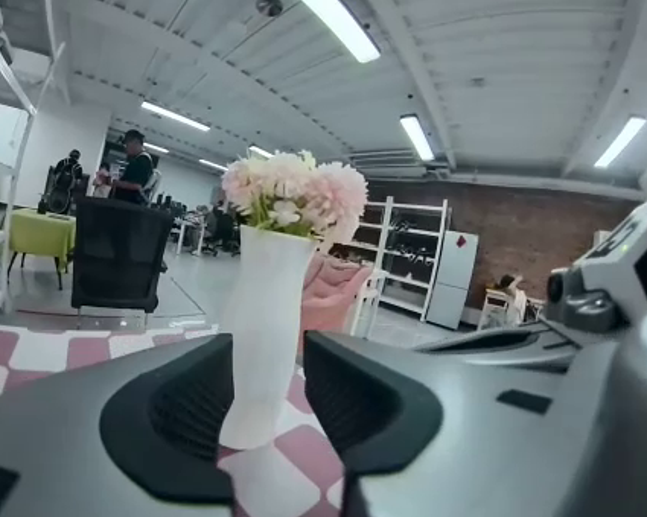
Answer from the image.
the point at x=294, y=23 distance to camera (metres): 1.45
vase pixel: x=268, y=298
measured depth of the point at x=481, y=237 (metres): 3.94
